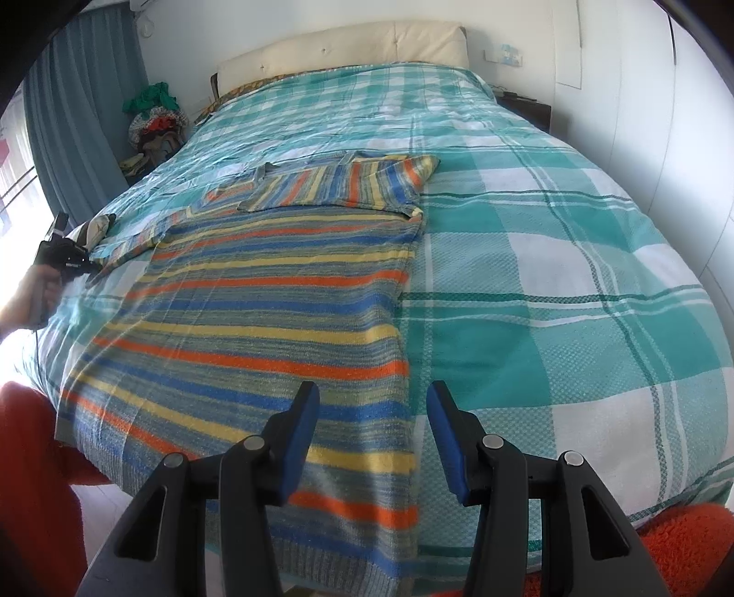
Query: How far is the bed at (573, 257) from me, looking through this camera?
Options: 201 mm | 310 mm | 130 mm | 84 mm
Result: 201 mm
Query: depth from camera for point (365, 126)
Options: 320 mm | 590 mm | 1091 mm
Result: 590 mm
Query: Which is the far one, point (488, 311) or point (393, 493)?
Options: point (488, 311) | point (393, 493)
Result: point (488, 311)
Query: Which sits closer to the camera, point (562, 332) or point (210, 194), in this frame?
Options: point (562, 332) | point (210, 194)
Result: point (562, 332)
Query: Distance of point (397, 460) from the lens?
Options: 120 mm | 57 mm
Result: 120 mm
Query: Estimate the distance between the camera and point (573, 217).
Options: 237 mm | 40 mm | 73 mm | 131 mm
Result: 237 mm
